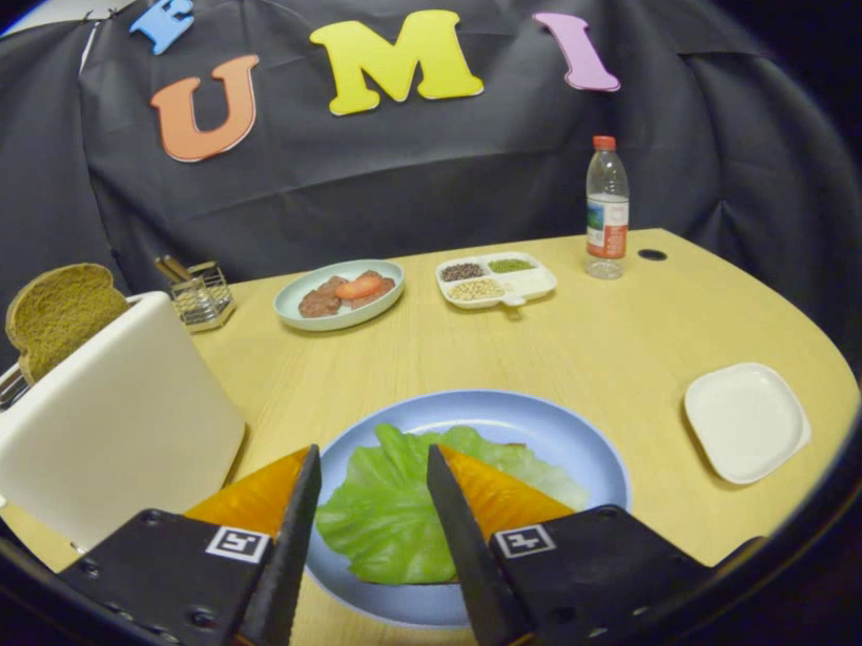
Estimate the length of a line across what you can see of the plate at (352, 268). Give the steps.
Actual span ≈ 20.8 cm
Edges: (278, 314), (404, 276)
Span in the image = √((404 - 278)² + (314 - 276)²) = 132 px
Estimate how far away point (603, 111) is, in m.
0.56
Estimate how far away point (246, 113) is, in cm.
64.7
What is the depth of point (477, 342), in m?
0.36
